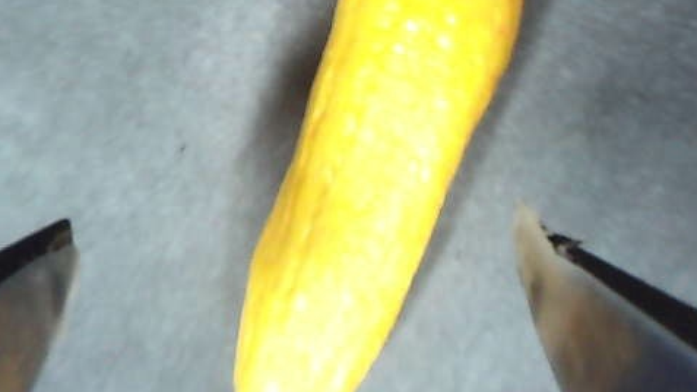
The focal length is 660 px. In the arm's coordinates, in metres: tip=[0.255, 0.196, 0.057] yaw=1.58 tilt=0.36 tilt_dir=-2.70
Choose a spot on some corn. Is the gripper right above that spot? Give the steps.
Corn: at (386, 155)
Spot straight below the gripper: (305, 231)
Error right in the picture ≈ 0.017 m
Error up in the picture ≈ 0.017 m
Picture right, in the arm's axes = (cos(yaw), sin(yaw)) = (cos(1.58), sin(1.58)) = (-0.009, 1.000)
Picture up, in the arm's axes = (-sin(yaw), cos(yaw)) = (-1.000, -0.009)
Move = error right × picture right + error up × picture up = 0.017 × (-0.009, 1.000) + 0.017 × (-1.000, -0.009) = (-0.017, 0.017) m
Goal = tip + move = (0.255, 0.196) + (-0.017, 0.017) = (0.238, 0.213) m
Length of the move = √((-0.017)² + 0.017²) = 0.024 m
Lined up (within 0.02 m)? 0.024 ≥ 0.02, so no
